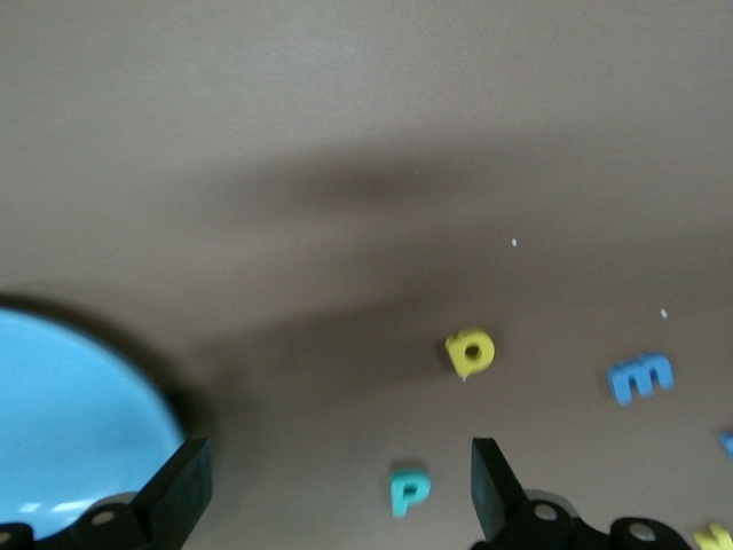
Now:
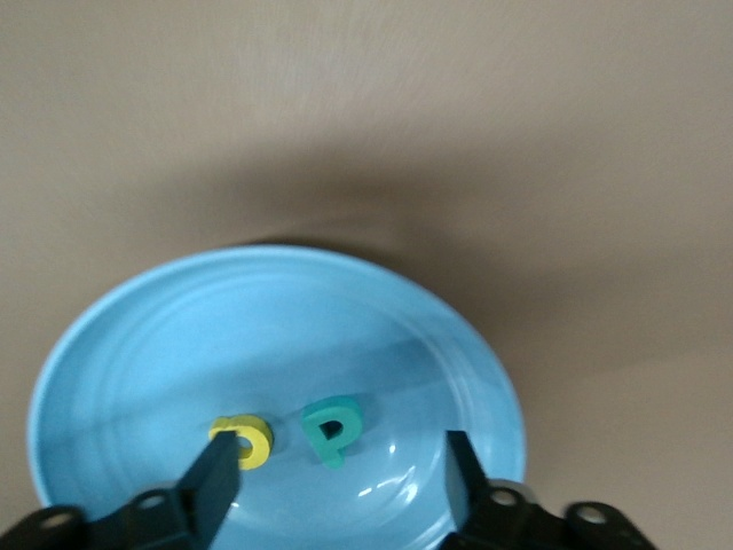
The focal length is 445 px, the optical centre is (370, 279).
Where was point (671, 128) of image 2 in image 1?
[302, 228]
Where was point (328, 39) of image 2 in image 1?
[25, 155]
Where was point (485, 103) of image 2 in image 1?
[154, 205]
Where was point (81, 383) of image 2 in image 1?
out of view
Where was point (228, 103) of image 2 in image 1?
out of view
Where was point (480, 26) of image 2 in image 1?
[141, 152]
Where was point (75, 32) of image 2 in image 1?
out of view
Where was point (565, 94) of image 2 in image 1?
[214, 201]
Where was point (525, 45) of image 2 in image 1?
[178, 166]
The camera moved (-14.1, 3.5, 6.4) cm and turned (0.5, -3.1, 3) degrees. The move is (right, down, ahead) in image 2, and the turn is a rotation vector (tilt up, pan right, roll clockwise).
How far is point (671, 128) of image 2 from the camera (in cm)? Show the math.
Same point in image 1: (302, 228)
Lens distortion: small
Without the rotation = (302, 228) rotated by (-0.5, 3.1, -3) degrees = (324, 235)
Parallax in x = 324 - 671 = -347 px
Pixels from centre = 324 - 370 = -46 px
Depth = (focal length * move right - pixels from centre * move ahead) / parallax = (445 * (-14.1) - (-46) * 6.4) / (-347) = (-6274.5 - (-294.4)) / (-347) = -5980.1 / (-347) = 17.2 cm
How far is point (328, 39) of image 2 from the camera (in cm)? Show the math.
Same point in image 1: (25, 155)
Lens distortion: small
Without the rotation = (25, 155) rotated by (-0.5, 3.1, -3) degrees = (57, 181)
Parallax in x = 57 - 328 = -271 px
Pixels from centre = 57 - 370 = -313 px
Depth = (focal length * move right - pixels from centre * move ahead) / parallax = (445 * (-14.1) - (-313) * 6.4) / (-271) = (-6274.5 - (-2003.2)) / (-271) = -4271.3 / (-271) = 15.8 cm
